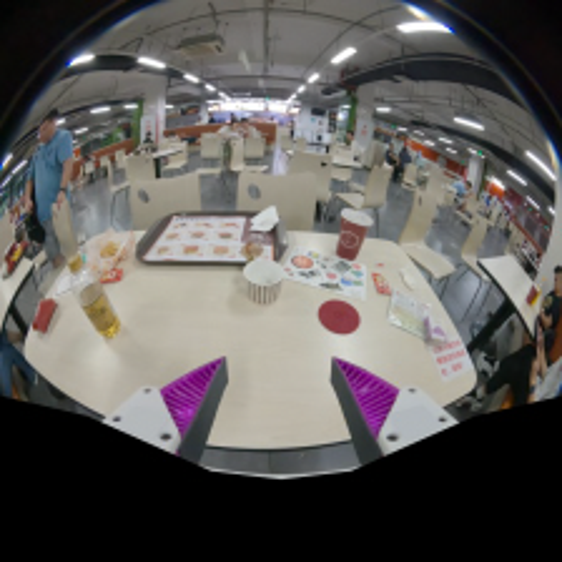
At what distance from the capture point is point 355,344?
37.8cm

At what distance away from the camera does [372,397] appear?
0.092 meters

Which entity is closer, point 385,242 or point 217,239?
point 217,239

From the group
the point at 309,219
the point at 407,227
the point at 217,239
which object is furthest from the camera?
the point at 407,227

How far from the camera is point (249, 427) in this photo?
25.0 centimetres

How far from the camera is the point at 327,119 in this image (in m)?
5.704

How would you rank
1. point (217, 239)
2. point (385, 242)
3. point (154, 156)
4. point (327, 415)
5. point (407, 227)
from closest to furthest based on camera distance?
point (327, 415) < point (217, 239) < point (385, 242) < point (407, 227) < point (154, 156)

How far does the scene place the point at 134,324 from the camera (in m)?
0.352

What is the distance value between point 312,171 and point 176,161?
2.613 m

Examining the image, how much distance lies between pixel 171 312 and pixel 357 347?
1.187ft

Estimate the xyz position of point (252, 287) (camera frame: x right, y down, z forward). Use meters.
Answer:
(-0.055, 0.013, 0.394)

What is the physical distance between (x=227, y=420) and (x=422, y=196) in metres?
1.592

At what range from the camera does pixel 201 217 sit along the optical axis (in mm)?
697

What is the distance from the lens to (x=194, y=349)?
13.29 inches

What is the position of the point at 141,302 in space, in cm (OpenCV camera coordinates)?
(-30.2, 4.8, 39.8)

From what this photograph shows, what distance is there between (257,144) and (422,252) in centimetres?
320.4

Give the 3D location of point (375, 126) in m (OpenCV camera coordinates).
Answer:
(3.048, -5.037, 5.370)

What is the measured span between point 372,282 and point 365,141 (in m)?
6.713

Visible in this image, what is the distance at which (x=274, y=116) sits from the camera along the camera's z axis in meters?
5.749

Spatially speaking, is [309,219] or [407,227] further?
[407,227]

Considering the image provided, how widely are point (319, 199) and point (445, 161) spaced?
7.206m

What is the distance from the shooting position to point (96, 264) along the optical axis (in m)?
0.419

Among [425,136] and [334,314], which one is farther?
[425,136]
